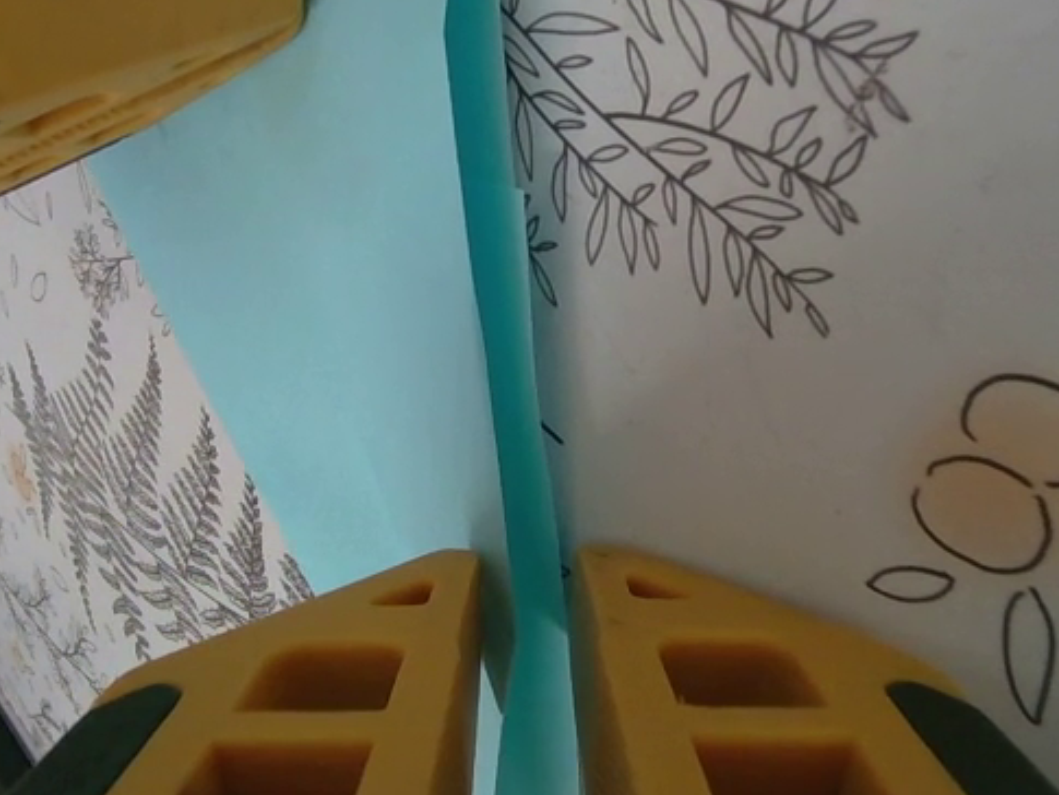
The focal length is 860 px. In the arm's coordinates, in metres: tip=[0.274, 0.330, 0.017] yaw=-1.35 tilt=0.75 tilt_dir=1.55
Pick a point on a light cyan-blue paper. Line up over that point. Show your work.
Light cyan-blue paper: at (293, 212)
Spot straight below the gripper: (538, 584)
Error right in the picture ≈ -0.042 m
Error up in the picture ≈ 0.036 m
Picture right, in the arm's axes = (cos(yaw), sin(yaw)) = (cos(-1.35), sin(-1.35)) = (0.219, -0.976)
Picture up, in the arm's axes = (-sin(yaw), cos(yaw)) = (0.976, 0.219)
Move = error right * picture right + error up * picture up = -0.042 * (0.219, -0.976) + 0.036 * (0.976, 0.219) = (0.026, 0.049) m
Goal = tip + move = (0.274, 0.330) + (0.026, 0.049) = (0.300, 0.379) m
Length of the move = sqrt(0.026^2 + 0.049^2) = 0.055 m
Already lined up (within 0.02 m)? 0.055 >= 0.02, so no
